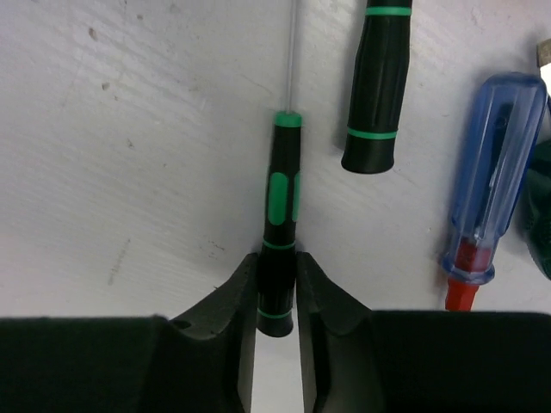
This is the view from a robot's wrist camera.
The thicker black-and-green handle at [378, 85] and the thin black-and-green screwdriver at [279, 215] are 0.055 m apart.
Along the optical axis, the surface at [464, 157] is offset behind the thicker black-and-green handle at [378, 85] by 0.024 m.
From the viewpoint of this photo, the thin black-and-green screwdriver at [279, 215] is 0.125 m away.
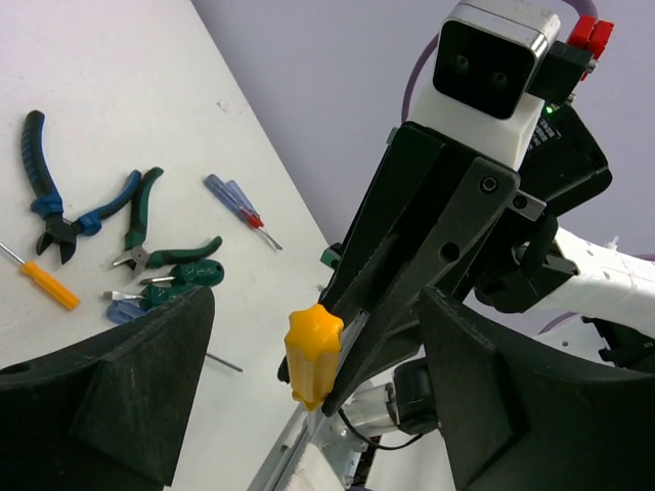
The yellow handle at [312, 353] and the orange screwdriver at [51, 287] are 0.298 m apart.
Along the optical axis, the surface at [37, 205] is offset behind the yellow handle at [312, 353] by 0.213 m.
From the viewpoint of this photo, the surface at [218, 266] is 0.462 m away.
